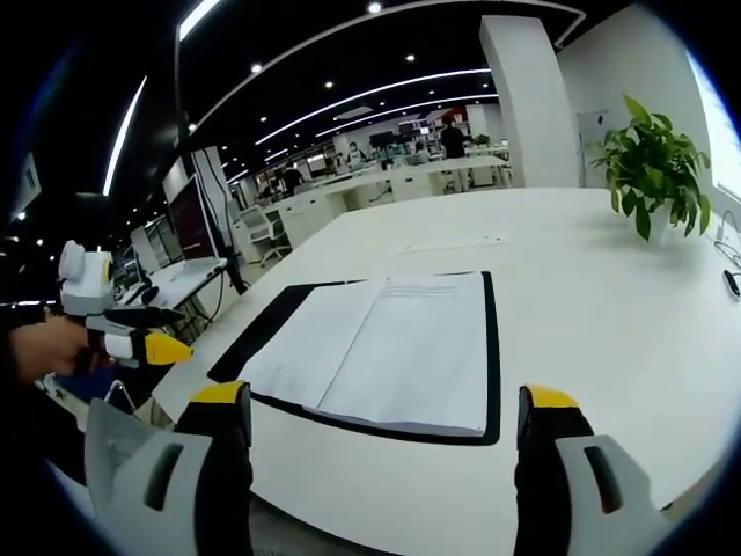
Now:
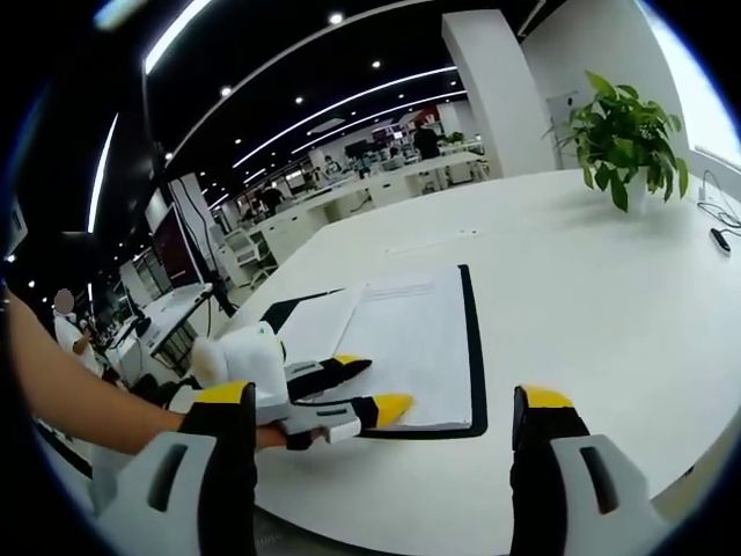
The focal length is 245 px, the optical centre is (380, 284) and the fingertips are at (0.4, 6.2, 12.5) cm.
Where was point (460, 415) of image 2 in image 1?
[474, 422]
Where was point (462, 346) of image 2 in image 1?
[480, 353]
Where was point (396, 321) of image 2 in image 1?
[415, 320]
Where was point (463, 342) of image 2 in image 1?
[482, 349]
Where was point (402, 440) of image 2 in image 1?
[413, 442]
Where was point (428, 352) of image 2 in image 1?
[446, 356]
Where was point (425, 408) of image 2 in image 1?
[439, 412]
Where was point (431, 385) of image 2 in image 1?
[447, 389]
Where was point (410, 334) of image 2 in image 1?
[429, 335]
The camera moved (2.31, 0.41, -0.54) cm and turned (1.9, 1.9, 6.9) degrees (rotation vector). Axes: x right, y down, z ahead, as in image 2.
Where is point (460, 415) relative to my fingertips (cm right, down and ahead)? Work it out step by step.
In image 1: (474, 422)
Lens distortion: too large to triangulate
Estimated depth ≈ 19.7 cm
Right of the camera ≈ 7.5 cm
Down from the camera ≈ 12.2 cm
Offset = (right, down, depth) - fingertips = (7.5, 12.2, 19.7) - (0.4, 6.2, 12.5) = (7.1, 6.0, 7.2) cm
Between the fingers? no
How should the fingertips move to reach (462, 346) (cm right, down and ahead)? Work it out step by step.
In image 1: (480, 353)
Lens distortion: too large to triangulate
Estimated depth ≈ 27.2 cm
Right of the camera ≈ 9.8 cm
Down from the camera ≈ 7.4 cm
Offset = (right, down, depth) - fingertips = (9.8, 7.4, 27.2) - (0.4, 6.2, 12.5) = (9.4, 1.2, 14.7) cm
Between the fingers? no
